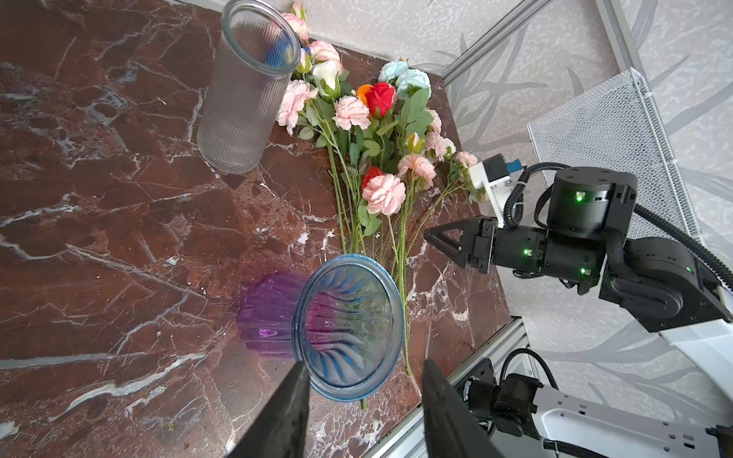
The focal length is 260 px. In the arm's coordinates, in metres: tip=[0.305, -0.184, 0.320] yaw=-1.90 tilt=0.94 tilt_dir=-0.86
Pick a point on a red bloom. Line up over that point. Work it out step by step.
Red bloom: at (372, 172)
Spot straight below the gripper: (225, 334)
Gap right in the image: about 0.192 m
Gap up in the image: about 0.252 m
Image right, in the arm's axes = (cos(yaw), sin(yaw)) = (cos(-1.90), sin(-1.90)) = (-0.323, -0.946)
Image up, in the arm's axes = (-sin(yaw), cos(yaw)) = (0.946, -0.323)
Move = gap right * image right + gap up * image up = 0.192 * (-0.323, -0.946) + 0.252 * (0.946, -0.323) = (0.176, -0.263) m
Goal = tip + move = (0.305, -0.184) + (0.176, -0.263) = (0.481, -0.447) m
Distance to move = sqrt(0.176^2 + (-0.263)^2) = 0.316 m
Already lined up (within 0.02 m)? 0.316 >= 0.02, so no
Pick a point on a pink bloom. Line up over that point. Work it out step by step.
Pink bloom: at (383, 193)
Spot straight below the gripper: (225, 334)
Gap right in the image: about 0.199 m
Gap up in the image: about 0.207 m
Image right, in the arm's axes = (cos(yaw), sin(yaw)) = (cos(-1.90), sin(-1.90)) = (-0.323, -0.946)
Image up, in the arm's axes = (-sin(yaw), cos(yaw)) = (0.946, -0.323)
Move = gap right * image right + gap up * image up = 0.199 * (-0.323, -0.946) + 0.207 * (0.946, -0.323) = (0.132, -0.255) m
Goal = tip + move = (0.305, -0.184) + (0.132, -0.255) = (0.437, -0.439) m
Distance to move = sqrt(0.132^2 + (-0.255)^2) = 0.287 m
Already lined up (within 0.02 m)? 0.287 >= 0.02, so no
